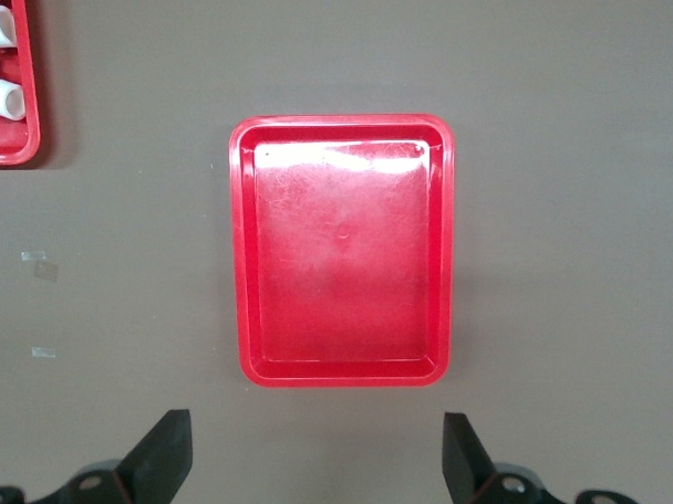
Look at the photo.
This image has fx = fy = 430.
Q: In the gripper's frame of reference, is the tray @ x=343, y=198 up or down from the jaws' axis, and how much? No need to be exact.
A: Move 0.10 m up.
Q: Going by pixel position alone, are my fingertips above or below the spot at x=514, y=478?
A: In the shot, the fingertips are above the spot at x=514, y=478.
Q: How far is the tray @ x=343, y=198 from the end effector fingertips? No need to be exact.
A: It's 0.40 m.
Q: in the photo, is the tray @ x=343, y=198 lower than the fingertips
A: No.
